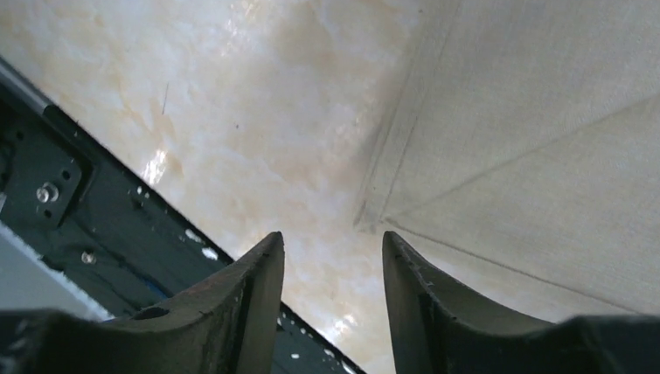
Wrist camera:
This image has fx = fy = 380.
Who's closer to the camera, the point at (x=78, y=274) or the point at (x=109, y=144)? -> the point at (x=109, y=144)
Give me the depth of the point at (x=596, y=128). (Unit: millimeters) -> 173 mm
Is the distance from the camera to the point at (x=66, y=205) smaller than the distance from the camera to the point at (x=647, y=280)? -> no
